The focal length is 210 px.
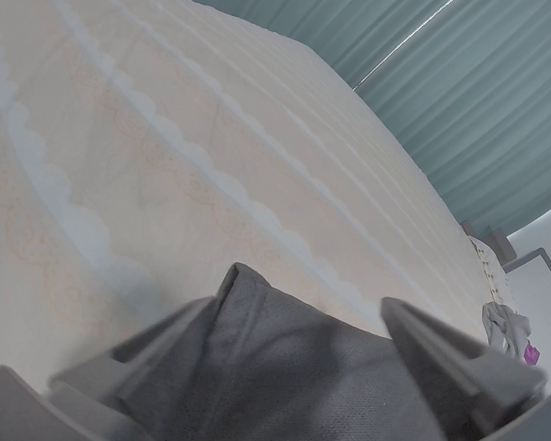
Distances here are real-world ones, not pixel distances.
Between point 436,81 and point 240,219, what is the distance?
4.883ft

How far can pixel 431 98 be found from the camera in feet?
3.174

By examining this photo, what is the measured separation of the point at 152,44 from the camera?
0.153 m

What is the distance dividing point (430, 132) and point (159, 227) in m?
1.544

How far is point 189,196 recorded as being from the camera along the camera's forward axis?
0.114 meters

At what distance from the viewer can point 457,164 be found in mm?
1108

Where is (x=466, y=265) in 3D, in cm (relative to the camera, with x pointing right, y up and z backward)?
(62.6, -16.9, -54.4)

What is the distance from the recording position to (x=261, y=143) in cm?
17.8

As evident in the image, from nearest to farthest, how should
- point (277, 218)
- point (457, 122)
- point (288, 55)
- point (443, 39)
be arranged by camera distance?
point (277, 218) → point (288, 55) → point (443, 39) → point (457, 122)

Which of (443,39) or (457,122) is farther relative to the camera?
(457,122)

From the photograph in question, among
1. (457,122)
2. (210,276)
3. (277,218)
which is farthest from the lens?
(457,122)

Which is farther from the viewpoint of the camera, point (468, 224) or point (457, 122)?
point (468, 224)

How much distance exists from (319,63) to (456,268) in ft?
2.875

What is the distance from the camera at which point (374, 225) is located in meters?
0.232

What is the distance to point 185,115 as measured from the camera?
0.457 ft

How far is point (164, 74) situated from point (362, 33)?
4.607 feet

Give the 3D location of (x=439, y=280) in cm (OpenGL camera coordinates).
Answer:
(27.1, -10.8, -29.3)

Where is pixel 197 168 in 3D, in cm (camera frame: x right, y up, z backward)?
(-4.8, 3.1, -12.6)

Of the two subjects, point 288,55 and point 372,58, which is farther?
point 372,58

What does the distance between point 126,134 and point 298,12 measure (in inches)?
61.94

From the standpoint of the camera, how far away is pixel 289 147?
20.2cm

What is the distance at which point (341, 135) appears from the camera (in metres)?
0.323

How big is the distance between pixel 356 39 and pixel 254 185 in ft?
4.691
